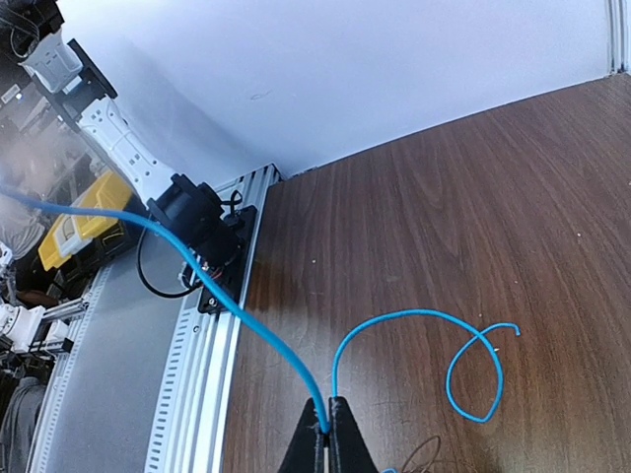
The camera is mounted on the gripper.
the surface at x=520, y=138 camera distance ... 40 centimetres
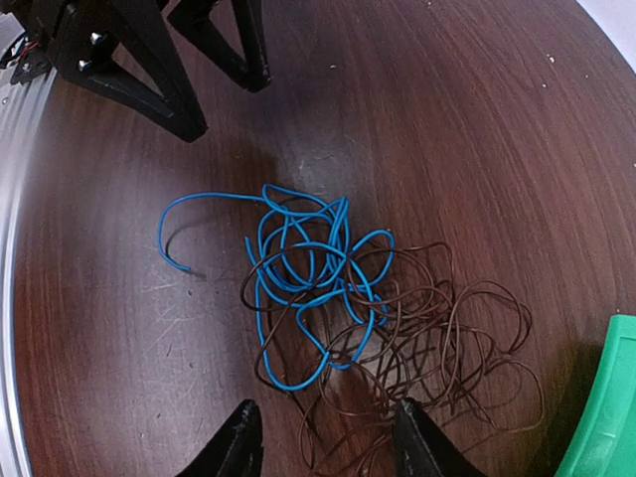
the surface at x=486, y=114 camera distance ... 23 centimetres
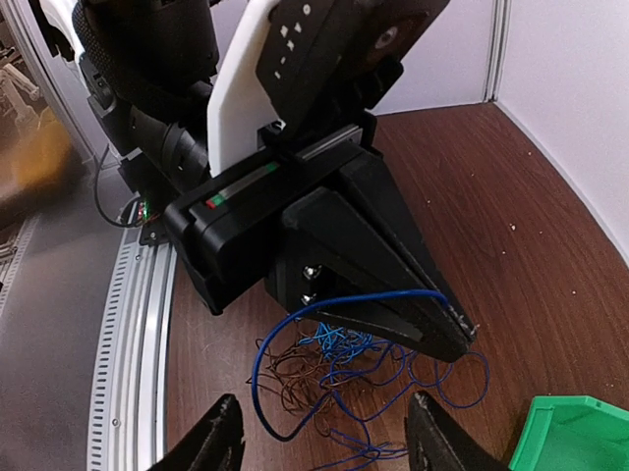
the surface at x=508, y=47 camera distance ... 59 centimetres
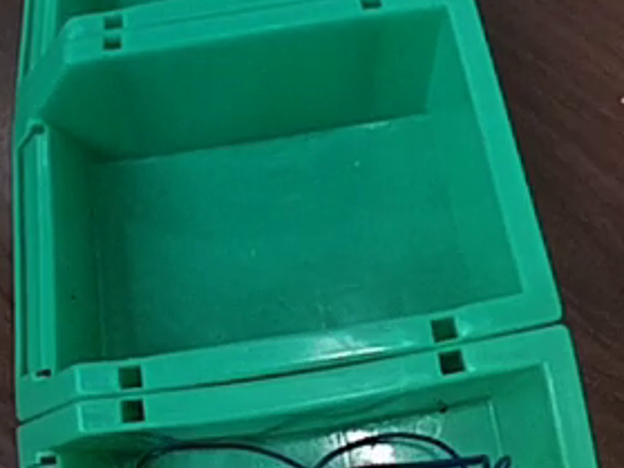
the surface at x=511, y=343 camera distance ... 20 centimetres
